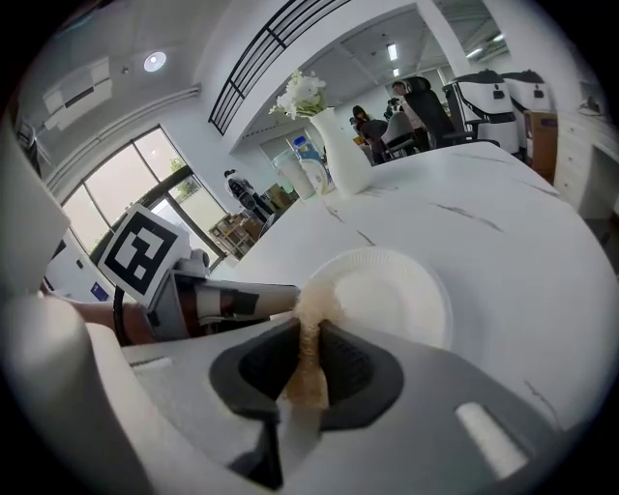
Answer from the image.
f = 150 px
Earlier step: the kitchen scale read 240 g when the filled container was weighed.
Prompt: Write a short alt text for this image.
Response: A gripper with black fingers holds a tan, bristly object above a white table in a bright office.

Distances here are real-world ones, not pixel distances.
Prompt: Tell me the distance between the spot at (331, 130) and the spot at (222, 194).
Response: 430.8 cm

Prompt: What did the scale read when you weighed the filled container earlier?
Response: The scale read 240 g.

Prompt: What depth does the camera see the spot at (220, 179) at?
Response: 349.8 cm

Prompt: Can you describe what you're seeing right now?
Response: I see my black gripper fingers pinching a light brown object over a marble-patterned white table, with an office space and large windows in the background.

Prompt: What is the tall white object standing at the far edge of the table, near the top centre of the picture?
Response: A vase with white flowers

